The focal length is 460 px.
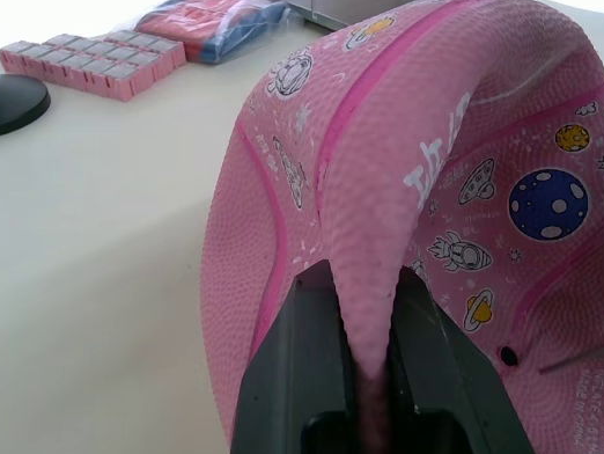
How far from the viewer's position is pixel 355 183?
66mm

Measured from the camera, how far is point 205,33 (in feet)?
1.489

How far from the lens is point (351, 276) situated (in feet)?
0.213

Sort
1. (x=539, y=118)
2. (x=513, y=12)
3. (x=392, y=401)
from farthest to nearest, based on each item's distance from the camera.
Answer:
(x=539, y=118) > (x=513, y=12) > (x=392, y=401)

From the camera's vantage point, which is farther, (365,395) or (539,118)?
(539,118)

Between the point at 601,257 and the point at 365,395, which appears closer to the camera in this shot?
the point at 365,395

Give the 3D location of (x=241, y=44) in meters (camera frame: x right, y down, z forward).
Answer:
(-0.063, -0.191, 0.484)

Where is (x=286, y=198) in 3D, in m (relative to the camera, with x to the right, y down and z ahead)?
(-0.004, -0.007, 0.118)

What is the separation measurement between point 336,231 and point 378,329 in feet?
0.049

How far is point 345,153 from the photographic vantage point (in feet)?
0.224

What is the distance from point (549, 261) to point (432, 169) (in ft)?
0.360

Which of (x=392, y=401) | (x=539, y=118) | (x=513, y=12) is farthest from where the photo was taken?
(x=539, y=118)

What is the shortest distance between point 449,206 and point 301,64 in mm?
75

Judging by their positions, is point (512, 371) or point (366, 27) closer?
point (366, 27)

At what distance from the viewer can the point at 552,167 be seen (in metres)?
0.149

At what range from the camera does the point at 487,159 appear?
0.147 meters

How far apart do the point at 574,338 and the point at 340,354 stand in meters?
0.127

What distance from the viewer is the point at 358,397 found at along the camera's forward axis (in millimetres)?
64

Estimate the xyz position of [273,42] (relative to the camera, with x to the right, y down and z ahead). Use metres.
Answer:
(-0.030, -0.203, 0.507)

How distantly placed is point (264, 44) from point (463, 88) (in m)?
0.461

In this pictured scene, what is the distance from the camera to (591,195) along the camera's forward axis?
14.8 cm

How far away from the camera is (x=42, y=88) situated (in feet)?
1.288

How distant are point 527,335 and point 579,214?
44 mm
